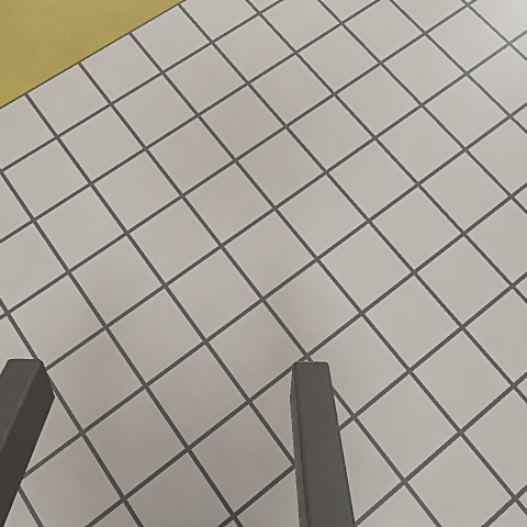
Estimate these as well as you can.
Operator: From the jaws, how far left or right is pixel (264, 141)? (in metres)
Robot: 0.025 metres right.
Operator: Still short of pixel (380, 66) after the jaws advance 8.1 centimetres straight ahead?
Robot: Yes
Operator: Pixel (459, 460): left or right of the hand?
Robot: Going by the photo, right.
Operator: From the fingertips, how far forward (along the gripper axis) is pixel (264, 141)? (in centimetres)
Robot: 12.9 centimetres in the pointing direction.
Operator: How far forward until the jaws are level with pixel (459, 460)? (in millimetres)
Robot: About 26 millimetres.
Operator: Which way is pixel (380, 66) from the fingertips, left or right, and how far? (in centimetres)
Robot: 7.9 centimetres right.
